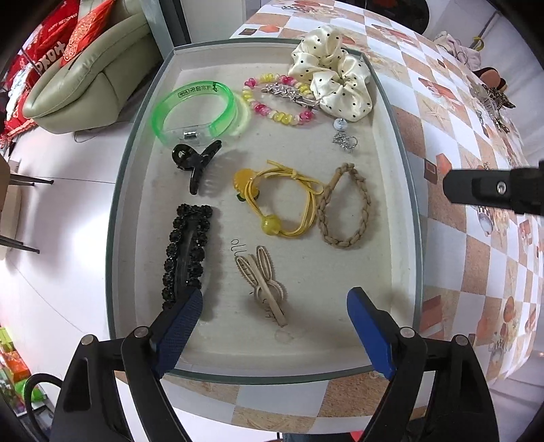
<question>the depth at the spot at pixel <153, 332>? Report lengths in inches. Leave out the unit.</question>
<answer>2.7</answer>
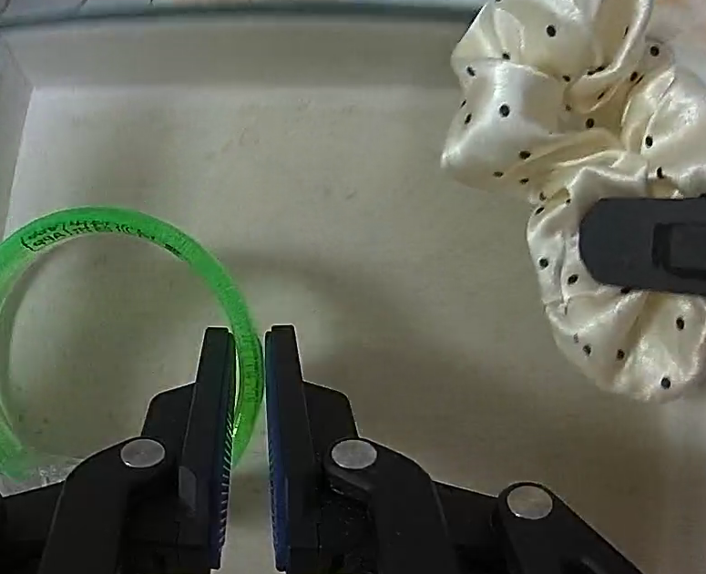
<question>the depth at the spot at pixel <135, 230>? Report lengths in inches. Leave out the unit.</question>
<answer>5.1</answer>
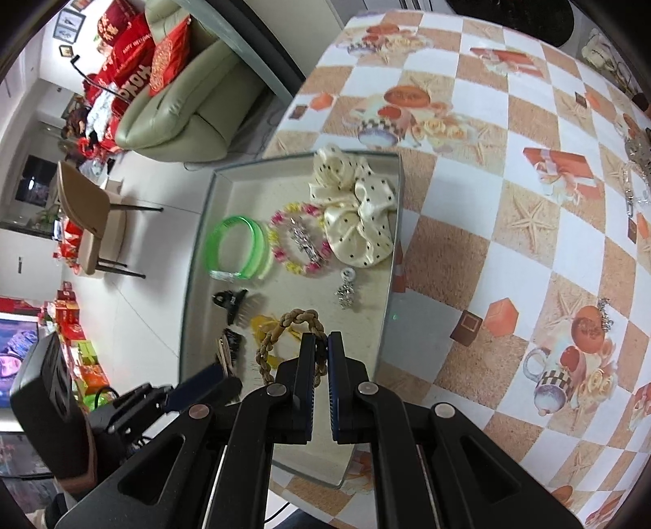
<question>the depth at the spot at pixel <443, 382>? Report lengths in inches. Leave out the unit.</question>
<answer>6.9</answer>
